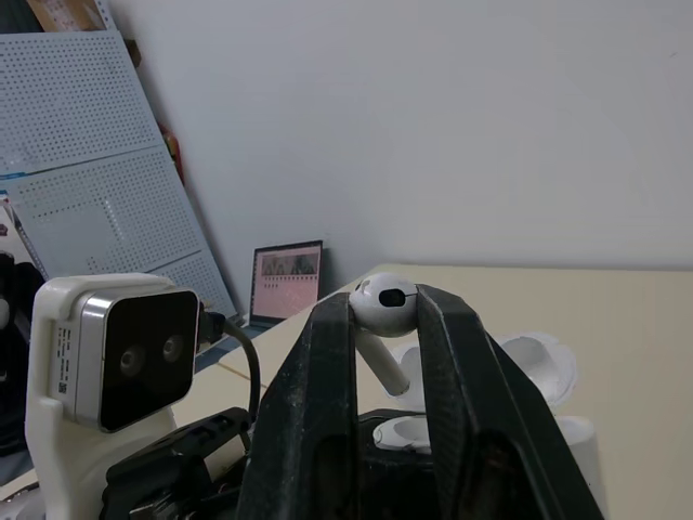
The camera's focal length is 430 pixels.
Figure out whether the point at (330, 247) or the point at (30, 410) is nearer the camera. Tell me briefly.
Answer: That would be the point at (30, 410).
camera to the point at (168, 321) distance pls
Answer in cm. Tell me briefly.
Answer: Maybe 14.6 cm.
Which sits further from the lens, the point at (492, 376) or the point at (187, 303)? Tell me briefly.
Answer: Probably the point at (187, 303).
